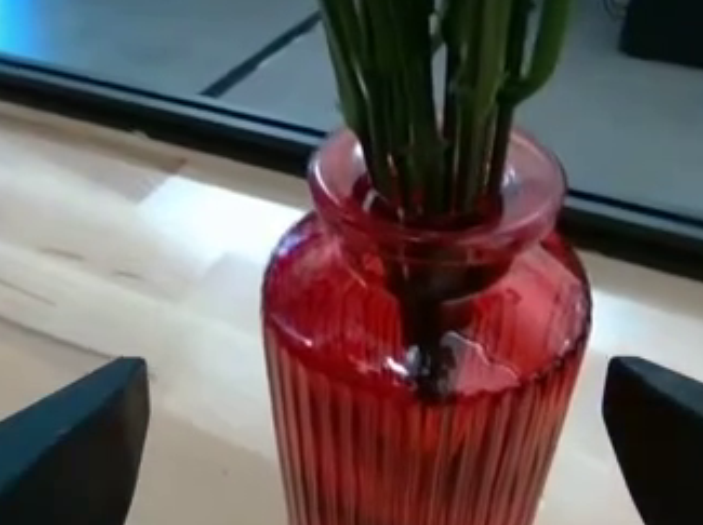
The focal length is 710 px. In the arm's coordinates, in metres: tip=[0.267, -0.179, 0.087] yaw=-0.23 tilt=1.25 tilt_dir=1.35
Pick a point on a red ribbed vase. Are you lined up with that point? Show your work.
Red ribbed vase: pixel (422, 431)
Spot straight below the gripper: (395, 393)
Error right in the image ~ 0.003 m
Error up in the image ~ -0.012 m
Image right, in the arm's axes = (cos(yaw), sin(yaw)) = (cos(-0.23), sin(-0.23)) = (0.974, -0.228)
Image up, in the arm's axes = (-sin(yaw), cos(yaw)) = (0.228, 0.974)
Move = error right * image right + error up * image up = 0.003 * (0.974, -0.228) + (-0.012) * (0.228, 0.974) = (0.000, -0.012) m
Target = tip + move = (0.267, -0.179) + (0.000, -0.012) = (0.267, -0.191) m
Length of the move = sqrt(0.000**2 + (-0.012)**2) = 0.012 m
Lined up (within 0.02 m)? 0.012 < 0.02, so yes
